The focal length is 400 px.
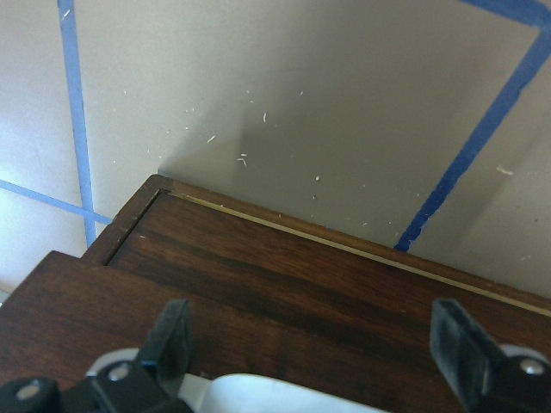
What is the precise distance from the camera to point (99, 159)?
0.959ft

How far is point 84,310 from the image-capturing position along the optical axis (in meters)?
0.166

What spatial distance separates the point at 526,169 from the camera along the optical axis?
220 millimetres

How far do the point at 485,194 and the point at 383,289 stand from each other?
8.3 centimetres

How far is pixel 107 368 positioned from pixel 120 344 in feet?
0.215

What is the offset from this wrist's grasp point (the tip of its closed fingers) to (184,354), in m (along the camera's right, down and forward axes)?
(-0.044, 0.012, -0.023)

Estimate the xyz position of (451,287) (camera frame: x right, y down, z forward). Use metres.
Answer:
(0.111, 0.054, 0.265)

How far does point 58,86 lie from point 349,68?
0.611ft

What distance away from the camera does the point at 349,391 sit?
0.171 m

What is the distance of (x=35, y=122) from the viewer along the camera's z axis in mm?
284

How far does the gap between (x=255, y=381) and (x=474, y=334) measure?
79mm

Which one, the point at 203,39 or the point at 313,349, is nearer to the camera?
the point at 313,349

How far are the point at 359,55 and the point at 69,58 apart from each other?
0.174 m

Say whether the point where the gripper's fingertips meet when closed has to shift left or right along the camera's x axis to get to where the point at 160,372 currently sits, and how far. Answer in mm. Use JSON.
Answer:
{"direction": "left", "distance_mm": 45}

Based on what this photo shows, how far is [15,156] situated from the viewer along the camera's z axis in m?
0.312

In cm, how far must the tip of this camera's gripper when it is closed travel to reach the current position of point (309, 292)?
8.0

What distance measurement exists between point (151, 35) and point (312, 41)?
0.090m

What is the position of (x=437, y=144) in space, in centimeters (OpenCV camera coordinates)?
(8.6, -3.4, 22.3)

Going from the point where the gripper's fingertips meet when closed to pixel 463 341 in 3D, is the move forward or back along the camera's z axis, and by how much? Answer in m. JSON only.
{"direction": "back", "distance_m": 0.042}

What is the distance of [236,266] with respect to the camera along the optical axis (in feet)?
0.790

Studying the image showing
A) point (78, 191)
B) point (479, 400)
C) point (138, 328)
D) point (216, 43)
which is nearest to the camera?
point (479, 400)

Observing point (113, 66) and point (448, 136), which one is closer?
point (448, 136)

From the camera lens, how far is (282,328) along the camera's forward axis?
185mm

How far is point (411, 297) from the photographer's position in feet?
0.826

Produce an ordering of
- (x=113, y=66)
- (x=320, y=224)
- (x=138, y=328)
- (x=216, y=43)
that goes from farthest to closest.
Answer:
(x=320, y=224) → (x=113, y=66) → (x=216, y=43) → (x=138, y=328)

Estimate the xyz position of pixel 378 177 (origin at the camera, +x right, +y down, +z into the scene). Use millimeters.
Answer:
(59, -17, 247)

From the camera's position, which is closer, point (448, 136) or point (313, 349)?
point (313, 349)
